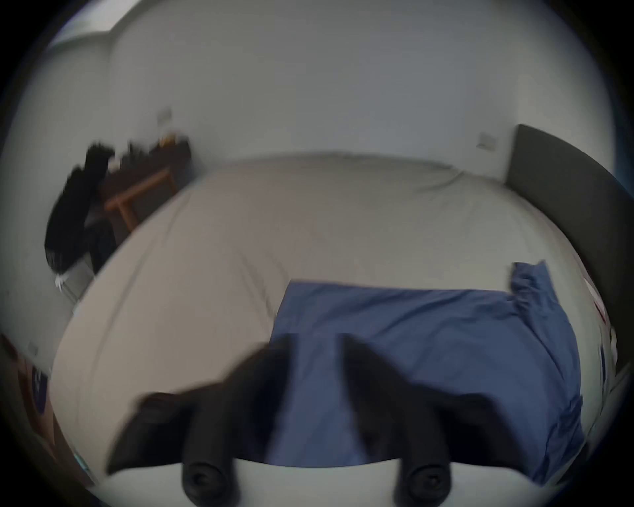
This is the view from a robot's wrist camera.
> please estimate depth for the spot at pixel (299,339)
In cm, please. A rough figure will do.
About 22 cm from the camera.
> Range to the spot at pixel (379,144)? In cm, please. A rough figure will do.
It's 92 cm away.
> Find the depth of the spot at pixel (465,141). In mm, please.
It's 792 mm away.
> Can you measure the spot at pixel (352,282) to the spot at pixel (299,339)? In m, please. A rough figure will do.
About 0.12 m, straight-line.
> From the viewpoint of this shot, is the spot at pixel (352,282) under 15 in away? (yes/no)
Yes.
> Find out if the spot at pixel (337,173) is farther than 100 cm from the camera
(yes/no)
No.
